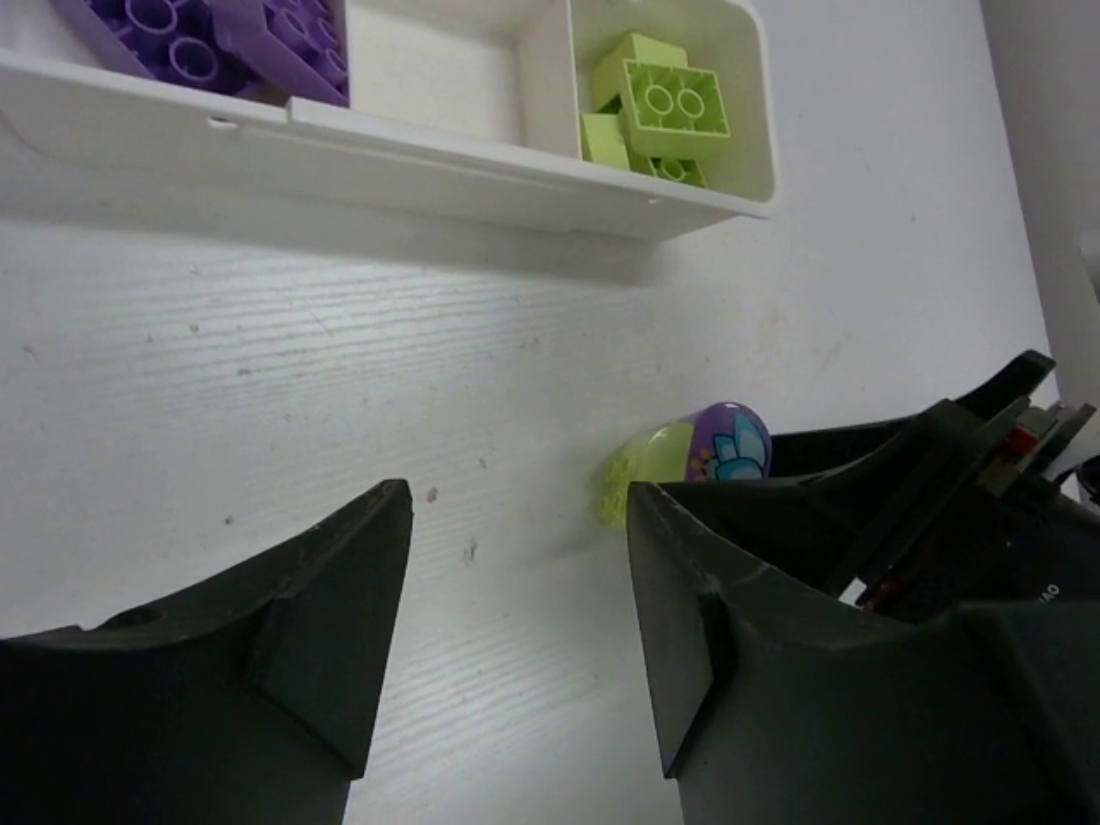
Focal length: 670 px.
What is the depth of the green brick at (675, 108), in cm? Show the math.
Actual size ≈ 3.6 cm
Endpoints: (675, 67), (675, 157)
Size in the image = 157 - 67 = 90 px
Distance = focal length * actual size / size in the image = 670 * 3.6 / 90 = 26.8 cm
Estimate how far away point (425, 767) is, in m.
0.240
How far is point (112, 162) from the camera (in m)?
0.202
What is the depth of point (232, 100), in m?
0.170
